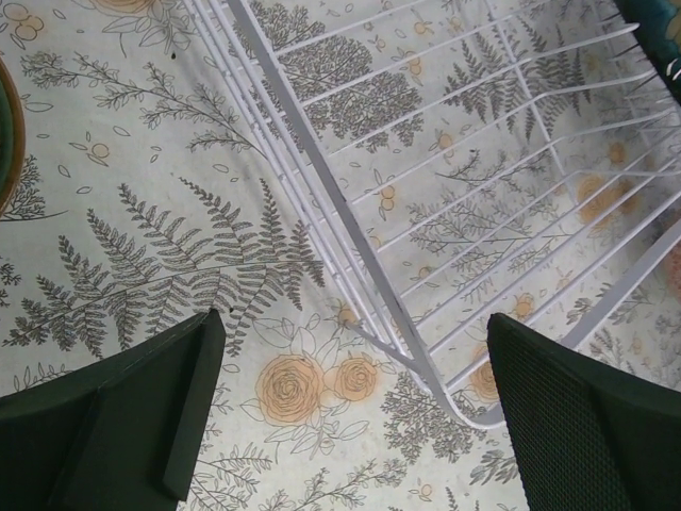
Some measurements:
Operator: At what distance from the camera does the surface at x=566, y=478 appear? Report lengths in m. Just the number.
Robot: 0.090
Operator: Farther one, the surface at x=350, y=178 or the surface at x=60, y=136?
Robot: surface at x=350, y=178
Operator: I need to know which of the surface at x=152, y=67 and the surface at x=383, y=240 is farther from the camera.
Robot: surface at x=383, y=240
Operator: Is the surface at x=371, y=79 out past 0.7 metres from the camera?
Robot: No.
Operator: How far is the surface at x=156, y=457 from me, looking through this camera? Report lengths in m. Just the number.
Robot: 0.102
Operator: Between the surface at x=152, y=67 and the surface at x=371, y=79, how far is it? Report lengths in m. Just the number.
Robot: 0.131
